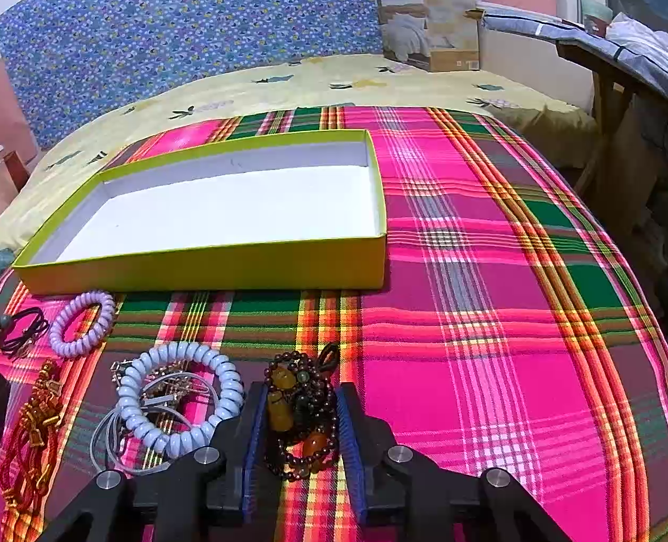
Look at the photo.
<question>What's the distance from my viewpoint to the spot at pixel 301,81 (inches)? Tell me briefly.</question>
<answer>Close to 38.4 inches.</answer>
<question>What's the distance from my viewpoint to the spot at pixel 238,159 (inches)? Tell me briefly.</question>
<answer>Close to 10.6 inches.</answer>
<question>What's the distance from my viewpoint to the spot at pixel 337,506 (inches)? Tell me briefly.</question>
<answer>Close to 3.6 inches.</answer>
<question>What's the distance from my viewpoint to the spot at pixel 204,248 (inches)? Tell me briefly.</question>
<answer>Close to 5.9 inches.</answer>
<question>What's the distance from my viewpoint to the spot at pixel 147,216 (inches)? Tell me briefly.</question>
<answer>Close to 9.4 inches.</answer>
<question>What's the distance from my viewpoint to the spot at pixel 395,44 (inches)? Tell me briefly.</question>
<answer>Close to 49.5 inches.</answer>
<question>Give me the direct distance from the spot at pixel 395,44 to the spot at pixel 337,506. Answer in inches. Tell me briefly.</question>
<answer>approx 65.9 inches</answer>
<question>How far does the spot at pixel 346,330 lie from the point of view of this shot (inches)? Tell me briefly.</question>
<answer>Depth: 5.9 inches.</answer>
